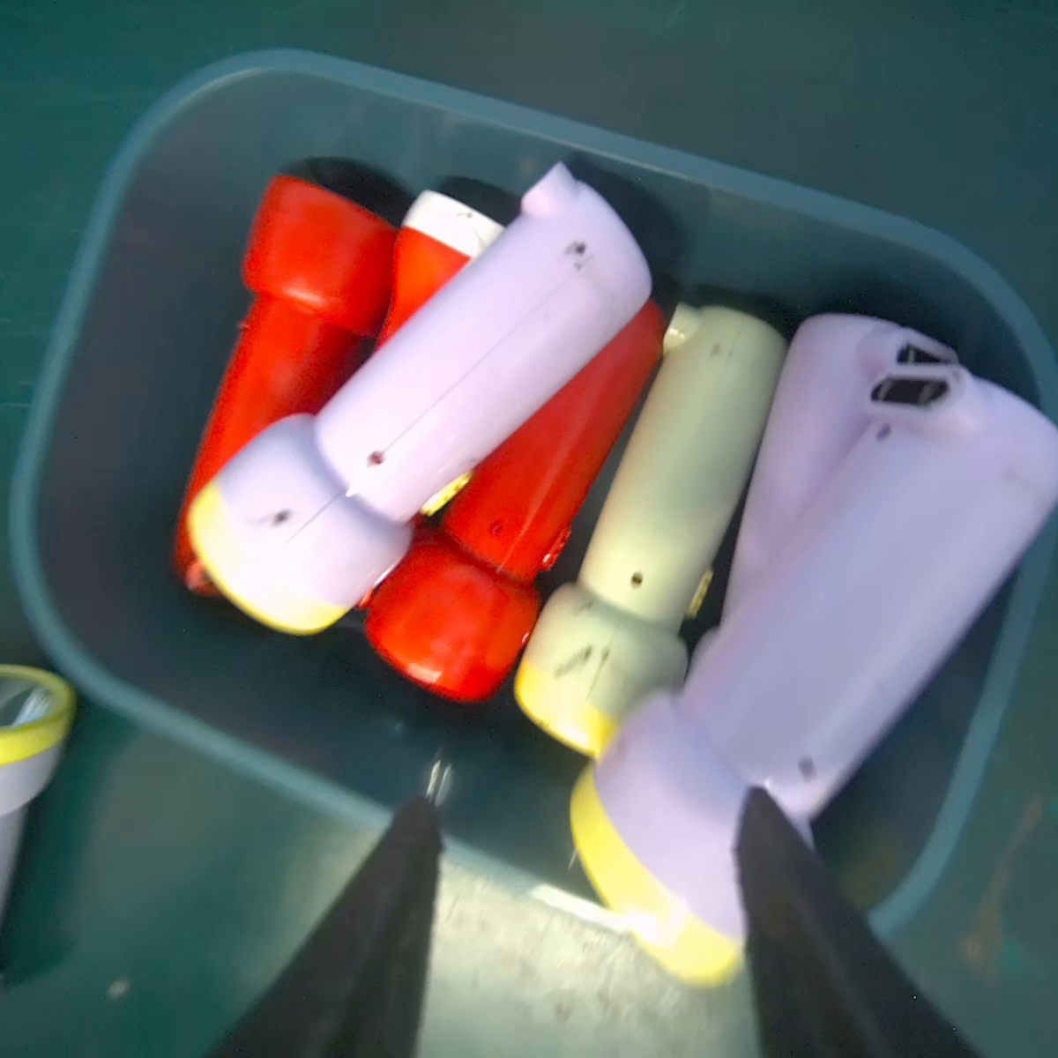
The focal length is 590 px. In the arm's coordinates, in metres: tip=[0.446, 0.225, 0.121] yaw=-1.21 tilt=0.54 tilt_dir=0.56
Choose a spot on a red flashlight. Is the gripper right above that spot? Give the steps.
Red flashlight: pixel (450, 619)
Where the gripper would land: (608, 783)
Error right in the picture ≈ -0.046 m
Error up in the picture ≈ 0.027 m
Picture right, in the arm's axes = (cos(yaw), sin(yaw)) = (cos(-1.21), sin(-1.21)) = (0.353, -0.936)
Picture up, in the arm's axes = (-sin(yaw), cos(yaw)) = (0.936, 0.353)
Move = error right × picture right + error up × picture up = -0.046 × (0.353, -0.936) + 0.027 × (0.936, 0.353) = (0.009, 0.053) m
Target = tip + move = (0.446, 0.225) + (0.009, 0.053) = (0.455, 0.278) m
Distance to move = √(0.009² + 0.053²) = 0.054 m
Lined up (within 0.02 m)? 0.054 ≥ 0.02, so no
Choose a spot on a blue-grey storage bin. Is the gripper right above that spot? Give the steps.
Blue-grey storage bin: pixel (286, 707)
Where the gripper would land: (608, 783)
Error right in the picture ≈ -0.092 m
Error up in the picture ≈ 0.004 m
Picture right, in the arm's axes = (cos(yaw), sin(yaw)) = (cos(-1.21), sin(-1.21)) = (0.353, -0.936)
Picture up, in the arm's axes = (-sin(yaw), cos(yaw)) = (0.936, 0.353)
Move = error right × picture right + error up × picture up = -0.092 × (0.353, -0.936) + 0.004 × (0.936, 0.353) = (-0.029, 0.088) m
Target = tip + move = (0.446, 0.225) + (-0.029, 0.088) = (0.417, 0.313) m
Distance to move = √((-0.029)² + 0.088²) = 0.093 m
Lined up (within 0.02 m)? 0.093 ≥ 0.02, so no
